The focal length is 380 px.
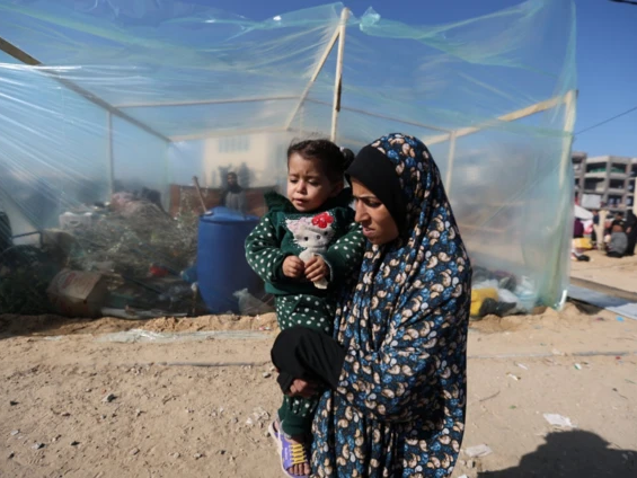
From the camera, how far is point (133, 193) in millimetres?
4581

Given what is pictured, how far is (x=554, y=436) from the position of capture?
2.71m

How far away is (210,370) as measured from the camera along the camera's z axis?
3.31 m

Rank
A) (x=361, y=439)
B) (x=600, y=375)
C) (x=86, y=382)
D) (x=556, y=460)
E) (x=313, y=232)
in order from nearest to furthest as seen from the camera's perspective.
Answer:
(x=361, y=439)
(x=313, y=232)
(x=556, y=460)
(x=86, y=382)
(x=600, y=375)

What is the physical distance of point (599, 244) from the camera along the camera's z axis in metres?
12.8

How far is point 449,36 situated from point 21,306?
576 cm

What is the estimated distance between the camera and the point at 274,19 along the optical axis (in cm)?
416

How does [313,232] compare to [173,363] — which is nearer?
[313,232]

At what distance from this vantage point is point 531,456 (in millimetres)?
2491

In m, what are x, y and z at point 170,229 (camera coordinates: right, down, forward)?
(-1.84, -0.12, 4.73)

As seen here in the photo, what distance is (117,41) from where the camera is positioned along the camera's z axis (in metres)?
3.97

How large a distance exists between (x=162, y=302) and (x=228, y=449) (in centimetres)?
260

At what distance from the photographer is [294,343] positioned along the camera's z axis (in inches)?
42.1

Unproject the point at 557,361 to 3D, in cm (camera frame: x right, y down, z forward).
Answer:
(241, 123, 394)

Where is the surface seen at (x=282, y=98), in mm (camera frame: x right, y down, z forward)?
(-492, -1898, 5188)

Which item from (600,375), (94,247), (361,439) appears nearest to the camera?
(361,439)

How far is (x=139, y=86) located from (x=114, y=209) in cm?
143

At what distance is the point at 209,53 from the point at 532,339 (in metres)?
4.94

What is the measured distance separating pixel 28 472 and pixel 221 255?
266cm

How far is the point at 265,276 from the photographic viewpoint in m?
1.34

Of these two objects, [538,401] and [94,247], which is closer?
[538,401]

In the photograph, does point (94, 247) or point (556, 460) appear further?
point (94, 247)

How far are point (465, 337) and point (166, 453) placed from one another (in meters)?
2.01
